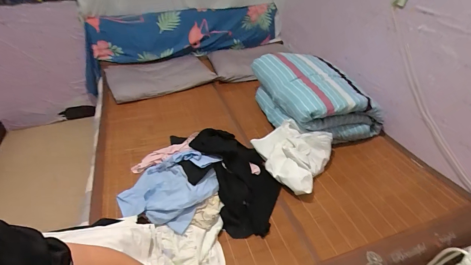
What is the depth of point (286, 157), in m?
1.175
